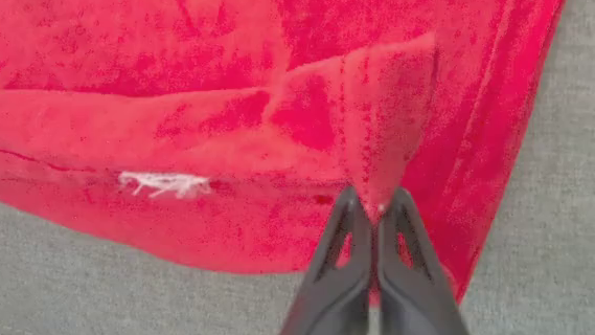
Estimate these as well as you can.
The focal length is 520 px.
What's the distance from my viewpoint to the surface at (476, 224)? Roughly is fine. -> 15 cm
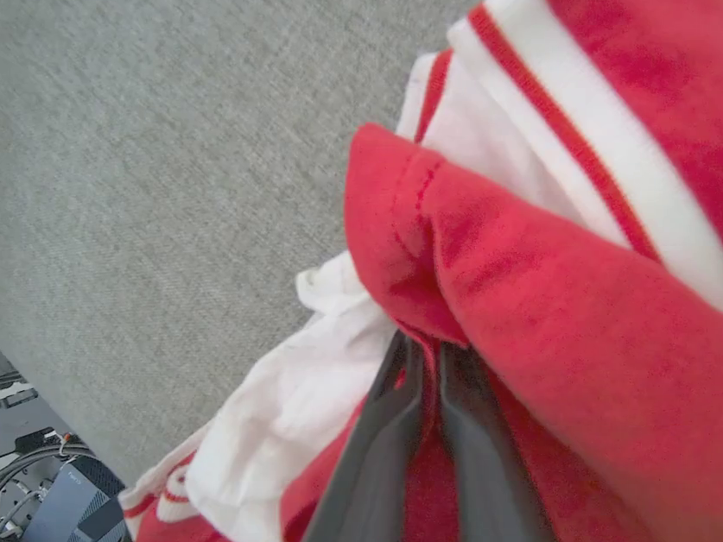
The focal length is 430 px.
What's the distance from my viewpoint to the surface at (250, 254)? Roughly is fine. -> 12 cm
